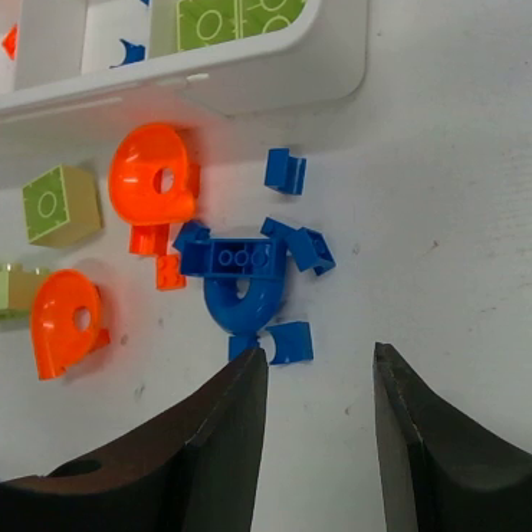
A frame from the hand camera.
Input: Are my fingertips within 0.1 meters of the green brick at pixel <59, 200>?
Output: no
